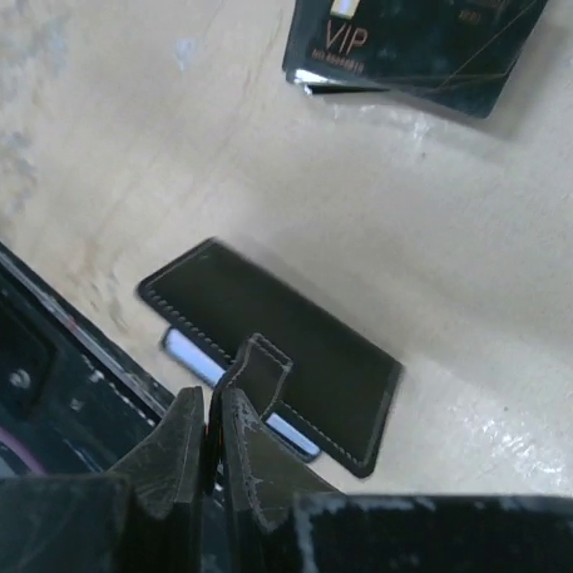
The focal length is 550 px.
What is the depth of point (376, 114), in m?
0.251
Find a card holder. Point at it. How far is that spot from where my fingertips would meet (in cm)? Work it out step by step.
Where the fingertips would meet: pixel (216, 405), depth ≈ 14.8 cm
Card holder: pixel (218, 297), depth ≈ 23.9 cm
Ahead = object depth − fingertip depth = 23.9 − 14.8 = 9.1 cm
Right of the fingertips ≈ 0.0 cm
Down from the fingertips ≈ -3.1 cm
Distance = √(ahead² + right² + down²) = √(9.1² + 0.0² + (-3.1)²) = 9.6 cm
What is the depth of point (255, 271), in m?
0.268
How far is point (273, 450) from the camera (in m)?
0.097
